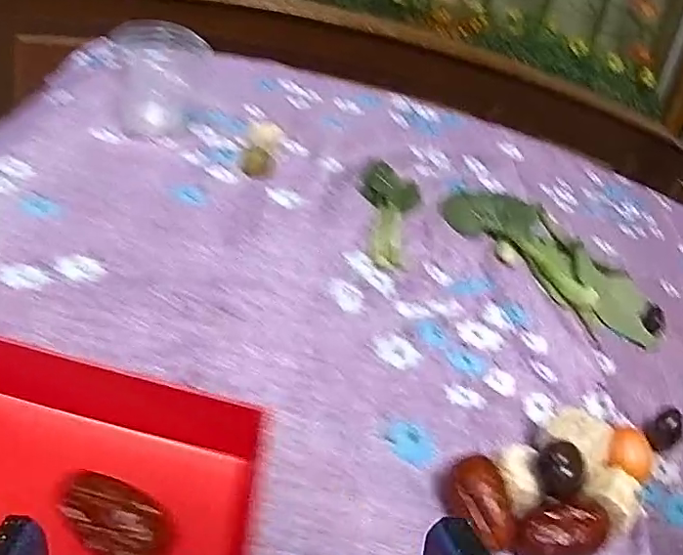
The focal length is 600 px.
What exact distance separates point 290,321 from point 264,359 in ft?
0.11

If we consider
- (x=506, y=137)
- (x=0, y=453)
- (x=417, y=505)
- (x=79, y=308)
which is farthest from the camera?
(x=506, y=137)

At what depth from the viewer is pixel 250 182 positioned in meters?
0.45

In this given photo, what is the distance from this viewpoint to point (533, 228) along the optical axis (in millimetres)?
491

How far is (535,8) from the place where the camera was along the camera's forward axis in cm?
133.7

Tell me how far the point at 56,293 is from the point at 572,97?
1363mm

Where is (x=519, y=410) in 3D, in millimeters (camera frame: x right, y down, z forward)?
(104, 73, 330)

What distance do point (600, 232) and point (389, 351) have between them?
0.37 m

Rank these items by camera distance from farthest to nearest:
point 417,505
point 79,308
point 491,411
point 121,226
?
point 121,226 → point 491,411 → point 79,308 → point 417,505

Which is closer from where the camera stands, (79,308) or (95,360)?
(95,360)

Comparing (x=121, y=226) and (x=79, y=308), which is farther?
(x=121, y=226)

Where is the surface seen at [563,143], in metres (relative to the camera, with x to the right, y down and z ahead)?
(0.567, -0.348, 1.431)

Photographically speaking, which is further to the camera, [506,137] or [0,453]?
[506,137]

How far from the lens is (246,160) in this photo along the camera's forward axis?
1.505 feet

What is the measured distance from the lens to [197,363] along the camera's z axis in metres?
0.29

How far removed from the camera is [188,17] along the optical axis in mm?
1205

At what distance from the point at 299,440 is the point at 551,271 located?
27.4 cm

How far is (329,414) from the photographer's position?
11.32 inches

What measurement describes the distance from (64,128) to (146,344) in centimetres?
25.7

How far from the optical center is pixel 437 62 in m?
1.31

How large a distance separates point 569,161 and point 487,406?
1.742 ft

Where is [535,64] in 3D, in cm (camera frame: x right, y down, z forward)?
(48.9, -53.0, 136.7)

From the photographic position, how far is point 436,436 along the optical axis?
11.68 inches
